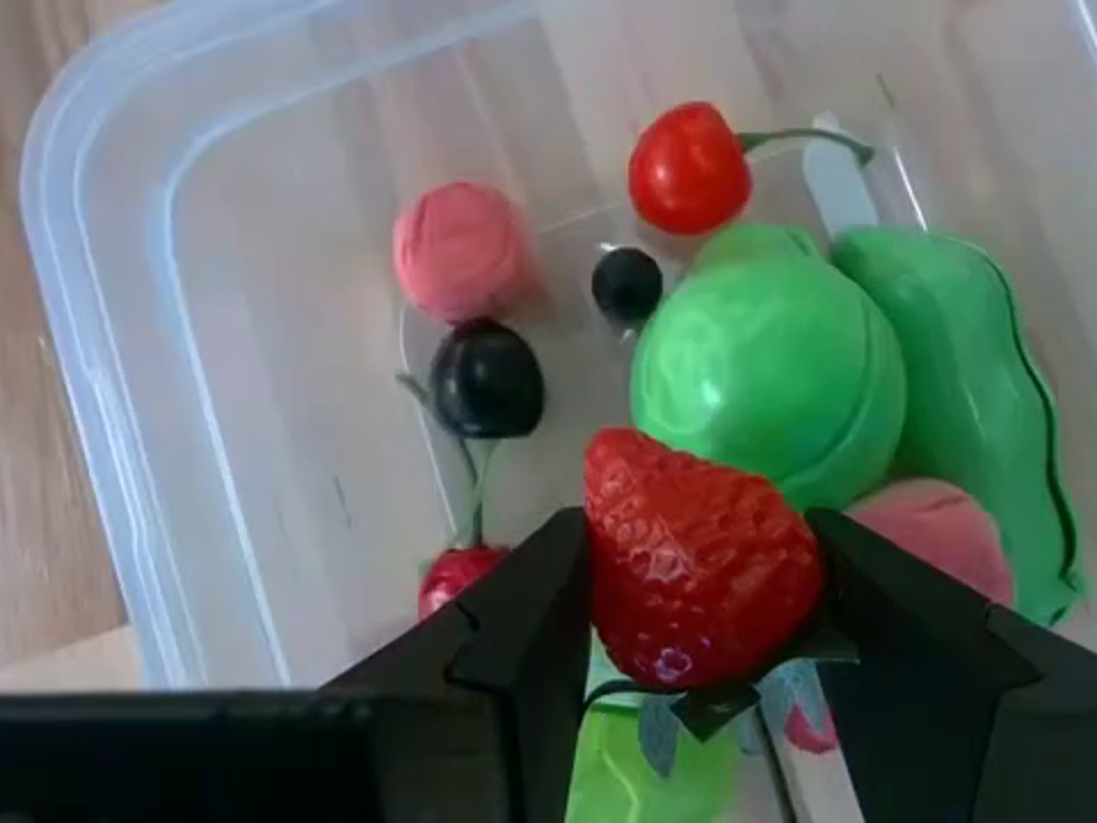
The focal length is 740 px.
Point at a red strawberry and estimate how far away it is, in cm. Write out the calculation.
Location: (695, 558)
Edges: (697, 458), (714, 682)
Apparent size = √((714 − 697)² + (682 − 458)²) = 225 px
Real size ≈ 2.8 cm
Distance = focal length × real size ÷ apparent size = 740 × 2.8 ÷ 225 = 9.2 cm
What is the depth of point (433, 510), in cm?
16.8
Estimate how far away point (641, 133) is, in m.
0.167
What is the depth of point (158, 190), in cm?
17.0
